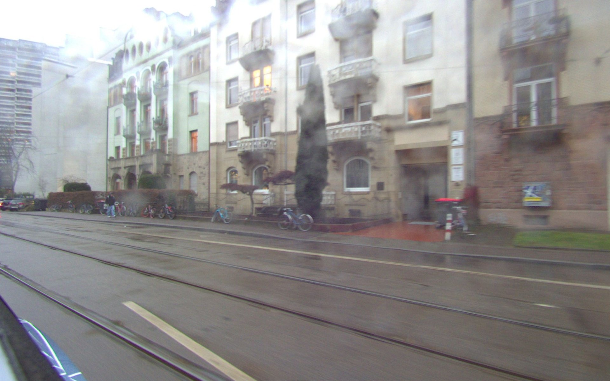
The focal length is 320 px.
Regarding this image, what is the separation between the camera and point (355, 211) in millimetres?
18413

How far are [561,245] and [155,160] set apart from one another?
28.7m

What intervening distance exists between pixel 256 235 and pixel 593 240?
11164 millimetres

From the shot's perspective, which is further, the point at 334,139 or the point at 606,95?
the point at 334,139

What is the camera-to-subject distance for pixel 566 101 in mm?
13201

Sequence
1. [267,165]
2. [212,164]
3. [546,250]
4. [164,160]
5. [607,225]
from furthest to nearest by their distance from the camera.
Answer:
1. [164,160]
2. [212,164]
3. [267,165]
4. [607,225]
5. [546,250]

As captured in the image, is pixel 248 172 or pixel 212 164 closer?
pixel 248 172

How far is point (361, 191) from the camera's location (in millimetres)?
18655

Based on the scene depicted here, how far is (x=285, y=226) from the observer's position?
46.7 feet

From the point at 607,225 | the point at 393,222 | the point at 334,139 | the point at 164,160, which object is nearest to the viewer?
the point at 607,225

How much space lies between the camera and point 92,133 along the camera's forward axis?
43.4 metres

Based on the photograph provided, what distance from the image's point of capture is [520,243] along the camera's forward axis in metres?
9.56

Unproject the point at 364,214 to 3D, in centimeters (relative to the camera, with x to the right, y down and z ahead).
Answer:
(368, 141, 1812)

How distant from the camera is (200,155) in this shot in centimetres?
2790

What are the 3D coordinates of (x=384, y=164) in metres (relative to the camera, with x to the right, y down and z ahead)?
(4.69, -1.35, 17.56)

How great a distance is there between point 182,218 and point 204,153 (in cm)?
981

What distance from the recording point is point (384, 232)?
57.0 ft

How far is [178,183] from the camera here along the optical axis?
30.0 m

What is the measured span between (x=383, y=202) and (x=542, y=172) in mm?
6872

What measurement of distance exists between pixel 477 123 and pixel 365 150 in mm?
5718

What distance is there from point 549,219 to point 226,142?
70.8 feet

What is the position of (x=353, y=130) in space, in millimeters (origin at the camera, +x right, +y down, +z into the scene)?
(3187, -3403, 18962)

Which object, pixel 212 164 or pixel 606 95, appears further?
pixel 212 164
